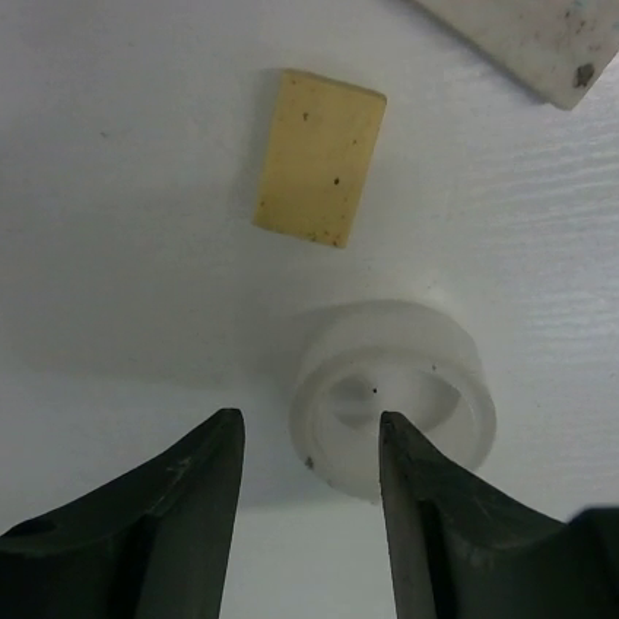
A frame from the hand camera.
> Can u tell how long the beige block is
Give it in centimetres. Tell me briefly.
Best guess, 3.2 cm.
> The beige block: how wide in centimetres? Tell me briefly.
2.1 cm or so.
> Estimate depth: the beige block. Give it in centimetres. Answer in a sentence.
It's 11.4 cm away.
